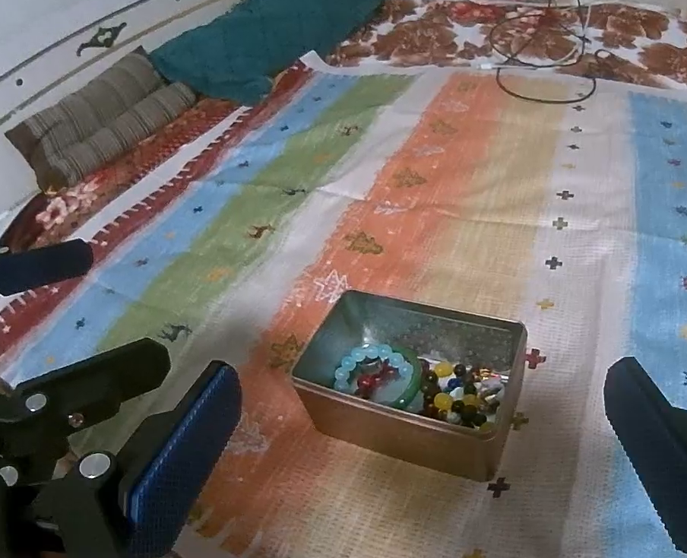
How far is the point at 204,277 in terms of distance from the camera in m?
0.507

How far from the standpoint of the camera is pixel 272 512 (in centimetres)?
29.7

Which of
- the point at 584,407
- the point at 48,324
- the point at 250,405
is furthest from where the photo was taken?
the point at 48,324

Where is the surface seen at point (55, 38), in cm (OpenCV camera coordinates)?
(-68.3, -50.6, 80.6)

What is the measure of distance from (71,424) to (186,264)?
437mm

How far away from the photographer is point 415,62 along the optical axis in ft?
2.826

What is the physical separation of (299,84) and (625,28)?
708mm

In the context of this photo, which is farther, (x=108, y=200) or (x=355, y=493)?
(x=108, y=200)

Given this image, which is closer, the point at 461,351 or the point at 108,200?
the point at 461,351

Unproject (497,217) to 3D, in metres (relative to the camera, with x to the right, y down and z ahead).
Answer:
(0.166, -0.066, 0.484)

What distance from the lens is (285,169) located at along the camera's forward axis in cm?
64.9

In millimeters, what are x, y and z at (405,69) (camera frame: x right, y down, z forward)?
(111, -406, 841)

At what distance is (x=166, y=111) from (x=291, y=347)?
27.89 inches

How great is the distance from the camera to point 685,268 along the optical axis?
0.363 metres

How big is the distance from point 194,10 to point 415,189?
0.955 metres

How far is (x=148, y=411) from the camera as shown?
0.380m

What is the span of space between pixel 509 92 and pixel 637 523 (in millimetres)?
665

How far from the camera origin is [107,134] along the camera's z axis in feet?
2.657

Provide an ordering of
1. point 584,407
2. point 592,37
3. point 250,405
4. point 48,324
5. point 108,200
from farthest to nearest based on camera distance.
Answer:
point 592,37, point 108,200, point 48,324, point 250,405, point 584,407

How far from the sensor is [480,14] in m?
0.940

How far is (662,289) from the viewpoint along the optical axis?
0.356 meters

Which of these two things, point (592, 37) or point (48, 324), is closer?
point (48, 324)

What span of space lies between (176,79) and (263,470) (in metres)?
0.899
